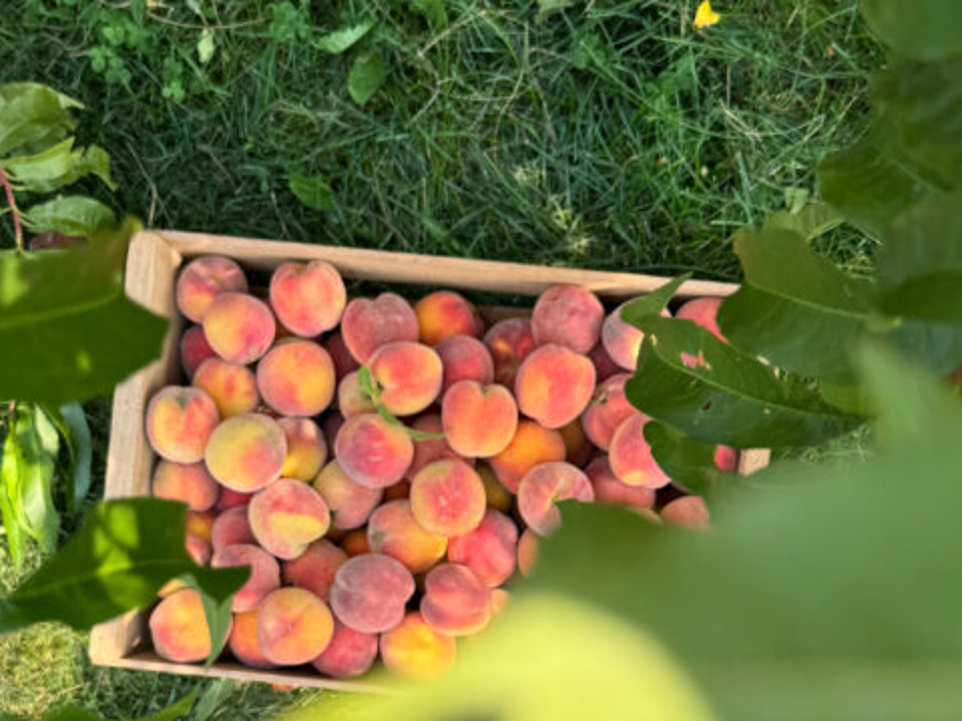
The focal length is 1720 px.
<question>Quick one: is the crate full of peaches under 0.29 metres wide? Format: JSON</question>
<answer>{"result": false}</answer>
<question>Length of the wooden crate? [meters] Format: JSON</question>
<answer>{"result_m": 0.63}</answer>
<question>Taking depth into account, what's the distance between the crate full of peaches at 384,460 and the wooden crate at 354,270? [meters] Format: JSON</question>
<answer>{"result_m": 0.18}</answer>
